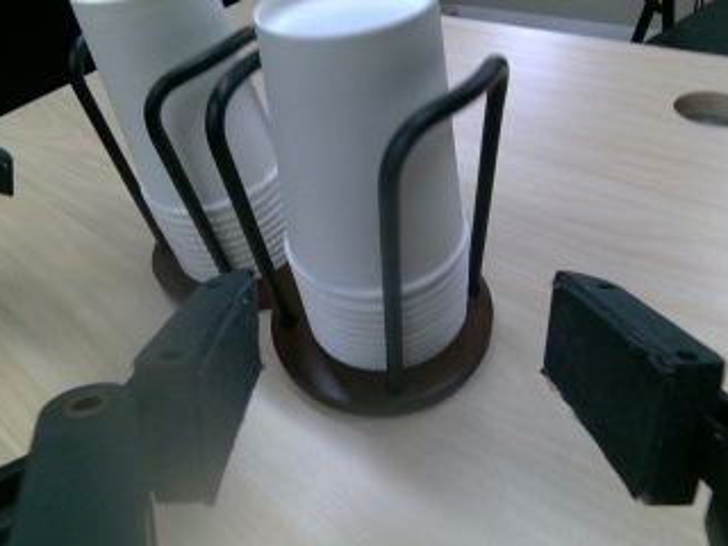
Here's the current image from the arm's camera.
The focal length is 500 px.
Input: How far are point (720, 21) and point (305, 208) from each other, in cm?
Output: About 112.6 centimeters.
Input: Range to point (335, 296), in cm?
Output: About 18.9 centimeters.
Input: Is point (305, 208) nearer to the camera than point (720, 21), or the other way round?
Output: Point (305, 208).
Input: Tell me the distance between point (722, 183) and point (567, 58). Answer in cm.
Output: About 18.8 centimeters.
